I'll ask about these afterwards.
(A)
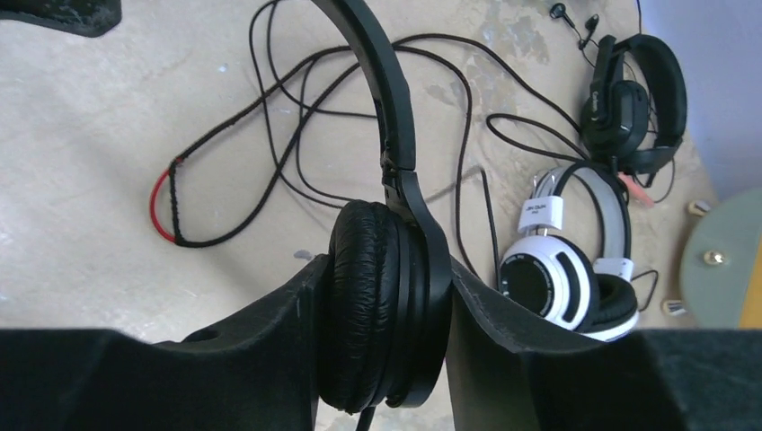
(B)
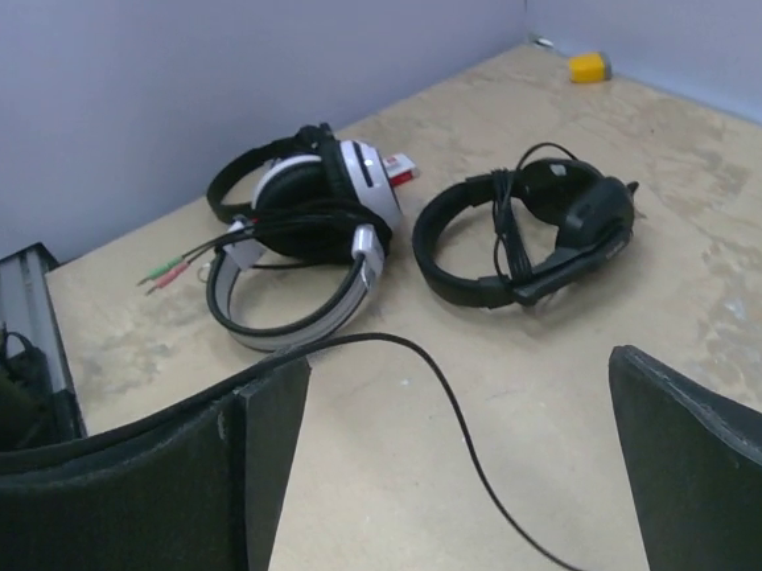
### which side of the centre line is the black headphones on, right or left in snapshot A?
right

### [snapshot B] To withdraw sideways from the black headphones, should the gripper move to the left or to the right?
left

